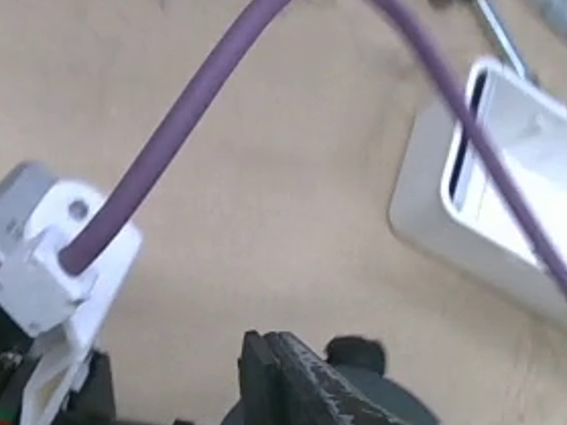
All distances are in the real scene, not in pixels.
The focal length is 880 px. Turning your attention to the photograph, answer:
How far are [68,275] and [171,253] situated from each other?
0.220 meters

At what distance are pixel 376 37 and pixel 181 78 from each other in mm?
138

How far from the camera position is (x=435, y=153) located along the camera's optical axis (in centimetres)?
48.7

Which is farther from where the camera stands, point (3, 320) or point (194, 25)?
point (194, 25)

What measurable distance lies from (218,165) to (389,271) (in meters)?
0.119

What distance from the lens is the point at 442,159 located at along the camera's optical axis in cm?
47.5

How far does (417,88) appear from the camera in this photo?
55.2cm

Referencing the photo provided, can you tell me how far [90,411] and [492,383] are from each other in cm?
31.5

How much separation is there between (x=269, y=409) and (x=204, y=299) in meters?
0.321

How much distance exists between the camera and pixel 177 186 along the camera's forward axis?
45.3cm

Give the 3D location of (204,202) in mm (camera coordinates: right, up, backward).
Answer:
(-43, 6, -460)

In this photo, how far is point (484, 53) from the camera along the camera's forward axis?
1.921ft

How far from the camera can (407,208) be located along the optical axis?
50.0 cm

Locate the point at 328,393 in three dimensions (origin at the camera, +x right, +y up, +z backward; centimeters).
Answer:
(0.5, -2.2, -11.0)

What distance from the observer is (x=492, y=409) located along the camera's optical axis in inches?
20.87

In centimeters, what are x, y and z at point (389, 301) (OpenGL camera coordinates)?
(5.7, -5.0, -50.8)

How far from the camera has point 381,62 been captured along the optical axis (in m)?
0.541

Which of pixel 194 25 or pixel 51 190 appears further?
pixel 194 25

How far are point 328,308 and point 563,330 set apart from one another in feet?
0.562

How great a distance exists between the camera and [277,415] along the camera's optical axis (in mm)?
125
